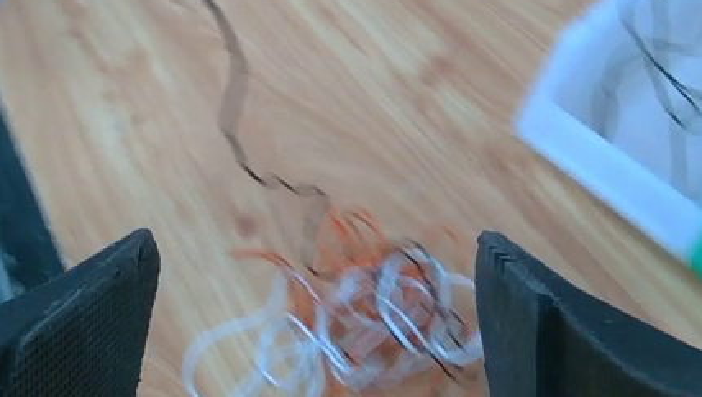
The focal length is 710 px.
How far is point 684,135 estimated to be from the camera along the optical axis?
1.395 feet

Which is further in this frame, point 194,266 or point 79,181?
point 79,181

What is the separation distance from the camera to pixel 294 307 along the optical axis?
16.71 inches

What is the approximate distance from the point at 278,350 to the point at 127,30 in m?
0.305

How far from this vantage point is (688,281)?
15.29 inches

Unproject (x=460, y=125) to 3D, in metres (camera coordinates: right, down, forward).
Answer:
(0.072, -0.048, 0.464)

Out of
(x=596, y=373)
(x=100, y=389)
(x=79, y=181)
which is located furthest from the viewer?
(x=79, y=181)

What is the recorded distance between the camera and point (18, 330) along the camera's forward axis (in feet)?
0.297

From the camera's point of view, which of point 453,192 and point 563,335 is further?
point 453,192

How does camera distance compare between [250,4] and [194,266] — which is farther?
[250,4]

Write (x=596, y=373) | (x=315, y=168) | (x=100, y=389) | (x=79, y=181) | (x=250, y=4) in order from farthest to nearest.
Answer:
(x=250, y=4)
(x=79, y=181)
(x=315, y=168)
(x=100, y=389)
(x=596, y=373)

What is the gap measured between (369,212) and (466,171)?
66 mm

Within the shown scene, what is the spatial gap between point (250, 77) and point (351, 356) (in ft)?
0.739

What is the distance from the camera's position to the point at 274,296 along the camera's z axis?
430 millimetres

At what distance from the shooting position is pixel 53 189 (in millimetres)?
501

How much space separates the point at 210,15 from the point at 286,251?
8.81 inches

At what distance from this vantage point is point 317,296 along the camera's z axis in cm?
42.0

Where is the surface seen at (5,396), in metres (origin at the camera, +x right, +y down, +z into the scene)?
(-0.039, 0.023, 0.081)

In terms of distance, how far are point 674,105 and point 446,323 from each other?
7.80 inches

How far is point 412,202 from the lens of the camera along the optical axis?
44.3 centimetres

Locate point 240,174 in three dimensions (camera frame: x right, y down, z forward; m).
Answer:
(-0.075, -0.016, 0.477)

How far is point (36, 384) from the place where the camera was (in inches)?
3.50

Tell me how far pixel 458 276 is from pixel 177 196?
0.645ft
